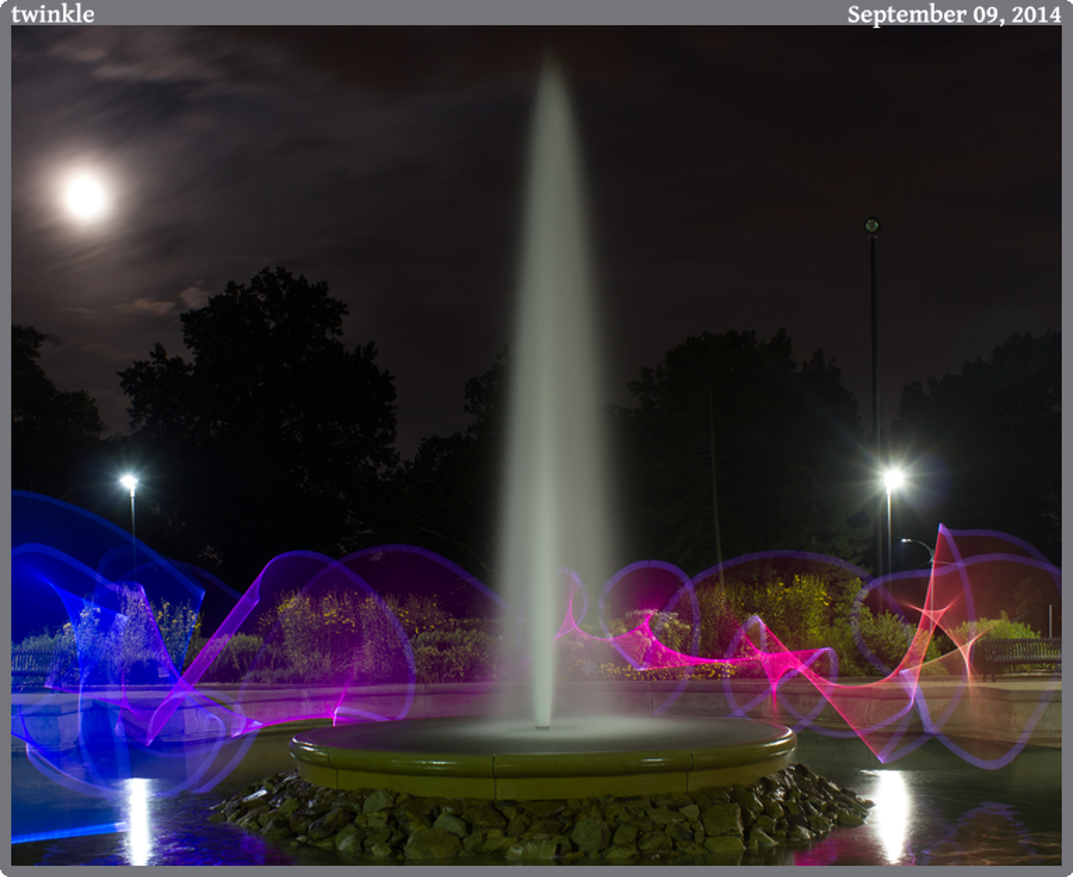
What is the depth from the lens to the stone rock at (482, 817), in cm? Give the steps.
Edges: (461, 817), (504, 818)
Real size parallel to the image plane ≈ 36.6 cm
Size in the image = √((504 - 461)² + (818 - 817)²) = 43 px
Focal length ≈ 1020 px
Distance = focal length · real size / size in the image = 1020 · 36.6 / 43 = 868.2 cm
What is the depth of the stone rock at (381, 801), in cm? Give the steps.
Edges: (363, 803), (395, 799)
Real size parallel to the image plane ≈ 29.5 cm
Size in the image = √((395 - 363)² + (803 - 799)²) = 32 px
Distance = focal length · real size / size in the image = 1020 · 29.5 / 32 = 940.3 cm
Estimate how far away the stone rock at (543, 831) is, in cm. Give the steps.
Edges: (522, 834), (560, 833)
Real size parallel to the image plane ≈ 31.9 cm
Size in the image = √((560 - 522)² + (834 - 833)²) = 38 px
Distance = focal length · real size / size in the image = 1020 · 31.9 / 38 = 856.3 cm
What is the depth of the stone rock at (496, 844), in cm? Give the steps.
Edges: (484, 841), (515, 841)
Real size parallel to the image plane ≈ 25.5 cm
Size in the image = 515 - 484 = 31 px
Distance = focal length · real size / size in the image = 1020 · 25.5 / 31 = 839.0 cm
